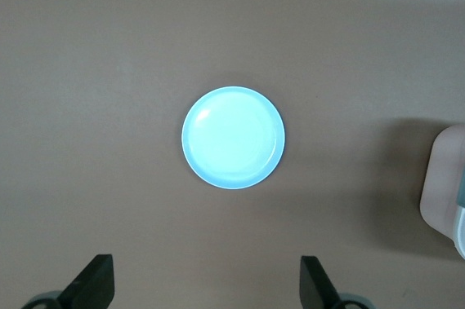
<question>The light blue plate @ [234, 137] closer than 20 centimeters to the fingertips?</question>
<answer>Nope.</answer>
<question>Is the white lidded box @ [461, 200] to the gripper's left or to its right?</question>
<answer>right</answer>
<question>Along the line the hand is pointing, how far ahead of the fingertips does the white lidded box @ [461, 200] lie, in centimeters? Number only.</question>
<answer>27.9</answer>
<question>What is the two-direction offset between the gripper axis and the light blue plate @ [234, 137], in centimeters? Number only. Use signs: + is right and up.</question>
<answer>2.3, 5.6</answer>
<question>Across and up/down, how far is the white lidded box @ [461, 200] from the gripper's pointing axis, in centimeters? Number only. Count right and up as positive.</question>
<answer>34.2, -2.7</answer>
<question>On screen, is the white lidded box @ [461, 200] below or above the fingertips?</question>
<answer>Above.</answer>
